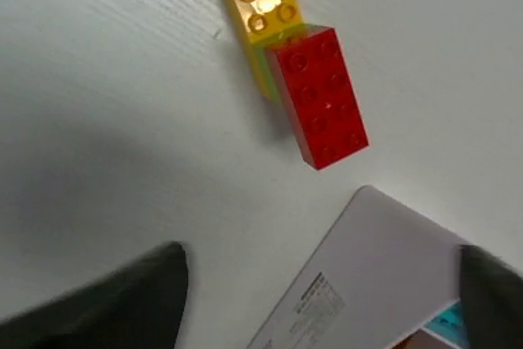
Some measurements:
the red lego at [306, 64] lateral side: left
